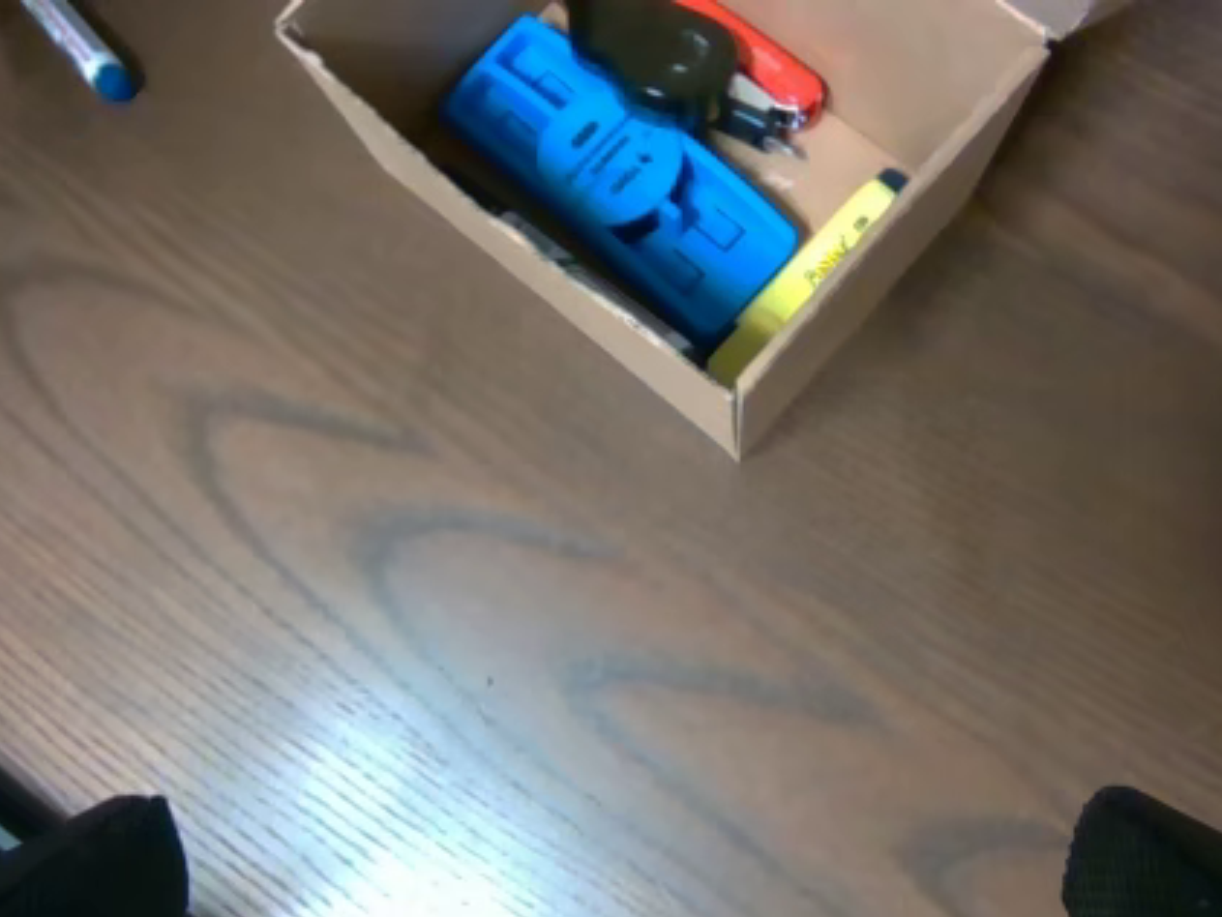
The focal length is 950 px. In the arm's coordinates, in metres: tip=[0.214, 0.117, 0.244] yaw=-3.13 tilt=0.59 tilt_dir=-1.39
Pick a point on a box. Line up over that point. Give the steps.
Box: at (930, 62)
Going straight down, the gripper lands at: (701, 721)
Offset right in the image ≈ 0.081 m
Offset up in the image ≈ 0.218 m
Image right, in the arm's axes = (cos(yaw), sin(yaw)) = (cos(-3.13), sin(-3.13)) = (-1.000, -0.012)
Image up, in the arm's axes = (-sin(yaw), cos(yaw)) = (0.012, -1.000)
Move = offset right * image right + offset up * image up = 0.081 * (-1.000, -0.012) + 0.218 * (0.012, -1.000) = (-0.078, -0.219) m
Goal = tip + move = (0.214, 0.117) + (-0.078, -0.219) = (0.136, -0.102) m
Distance to move = sqrt((-0.078)^2 + (-0.219)^2) = 0.232 m
Lined up before moving (within 0.02 m)? 0.232 >= 0.02, so no
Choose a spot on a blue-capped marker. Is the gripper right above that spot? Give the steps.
Blue-capped marker: at (97, 68)
Going straight down, the gripper lands at: (701, 721)
Offset right in the image ≈ -0.251 m
Offset up in the image ≈ 0.270 m
Image right, in the arm's axes = (cos(yaw), sin(yaw)) = (cos(-3.13), sin(-3.13)) = (-1.000, -0.012)
Image up, in the arm's axes = (-sin(yaw), cos(yaw)) = (0.012, -1.000)
Move = offset right * image right + offset up * image up = -0.251 * (-1.000, -0.012) + 0.270 * (0.012, -1.000) = (0.254, -0.267) m
Goal = tip + move = (0.214, 0.117) + (0.254, -0.267) = (0.468, -0.150) m
Distance to move = sqrt(0.254^2 + (-0.267)^2) = 0.369 m
Lined up (within 0.02 m)? 0.369 >= 0.02, so no
